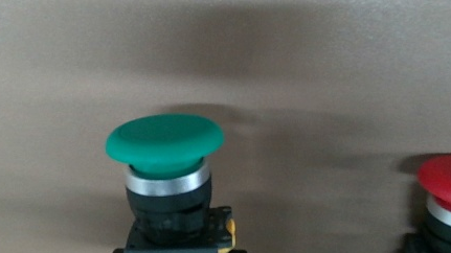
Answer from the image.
### pos of the green-capped button relative to cam, x right, y down, z forward, in centimeters
(-1.3, 0.6, 12.7)

